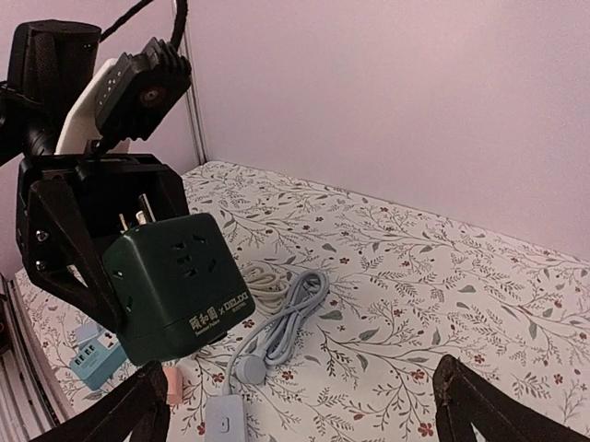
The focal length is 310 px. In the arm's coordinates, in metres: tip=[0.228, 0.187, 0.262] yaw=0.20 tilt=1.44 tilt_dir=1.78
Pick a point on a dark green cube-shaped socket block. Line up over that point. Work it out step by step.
Dark green cube-shaped socket block: pixel (181, 289)
Where the gripper would land: below the image
Offset right in the image ≈ -0.046 m
Offset up in the image ≈ 0.035 m
Image right, in the arm's axes = (cos(yaw), sin(yaw)) = (cos(0.20), sin(0.20)) = (0.980, 0.199)
Image up, in the arm's axes = (-sin(yaw), cos(yaw)) = (-0.199, 0.980)
Move = offset right * image right + offset up * image up = -0.046 * (0.980, 0.199) + 0.035 * (-0.199, 0.980) = (-0.052, 0.025) m
New position = tip + move = (0.228, 0.187) + (-0.052, 0.025) = (0.176, 0.212) m
Distance to move = sqrt((-0.052)^2 + 0.025^2) = 0.058 m
Lined up before the move (within 0.02 m)? 0.058 >= 0.02, so no
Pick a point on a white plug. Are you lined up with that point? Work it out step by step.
White plug: pixel (226, 425)
Where the gripper would land: below the image
Offset right in the image ≈ -0.099 m
Offset up in the image ≈ 0.067 m
Image right, in the arm's axes = (cos(yaw), sin(yaw)) = (cos(0.20), sin(0.20)) = (0.980, 0.199)
Image up, in the arm's axes = (-sin(yaw), cos(yaw)) = (-0.199, 0.980)
Move = offset right * image right + offset up * image up = -0.099 * (0.980, 0.199) + 0.067 * (-0.199, 0.980) = (-0.110, 0.046) m
New position = tip + move = (0.228, 0.187) + (-0.110, 0.046) = (0.118, 0.233) m
Distance to move = sqrt((-0.110)^2 + 0.046^2) = 0.119 m
Lined up (within 0.02 m)? 0.119 >= 0.02, so no
